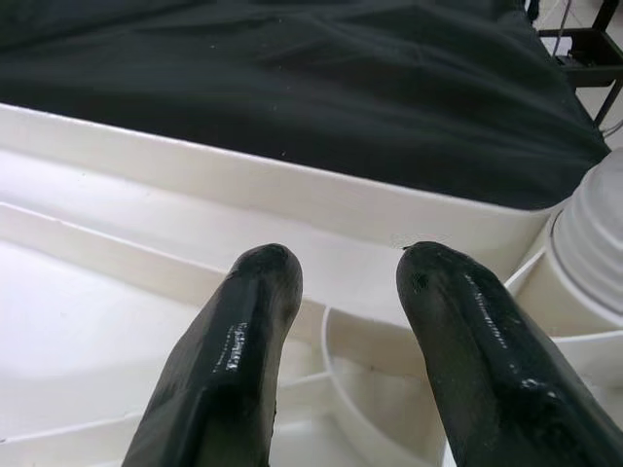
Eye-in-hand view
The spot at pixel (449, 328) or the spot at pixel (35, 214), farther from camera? spot at pixel (35, 214)
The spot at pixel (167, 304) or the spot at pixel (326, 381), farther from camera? spot at pixel (167, 304)
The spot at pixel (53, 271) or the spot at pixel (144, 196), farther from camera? spot at pixel (144, 196)
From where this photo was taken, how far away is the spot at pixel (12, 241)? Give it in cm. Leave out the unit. 21.2
